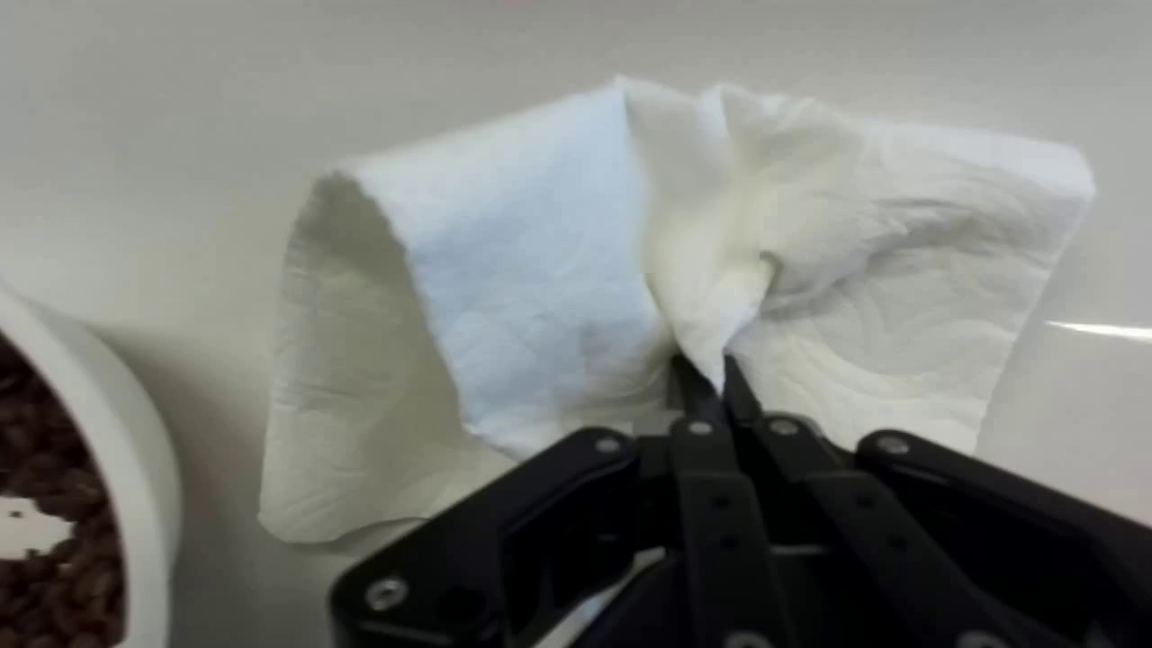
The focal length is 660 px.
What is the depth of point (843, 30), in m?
0.171
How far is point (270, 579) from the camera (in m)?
0.192
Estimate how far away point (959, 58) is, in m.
0.172
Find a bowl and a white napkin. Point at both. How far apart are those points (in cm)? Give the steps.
Bowl: pixel (118, 451), depth ≈ 13.6 cm
White napkin: pixel (642, 221), depth ≈ 15.7 cm
Offset across the image ≈ 12.1 cm
Depth offset = 15.7 − 13.6 = 2.1 cm
Total distance = √(offset across the image² + depth offset²) = √(12.1² + 2.1²) = 12.3 cm
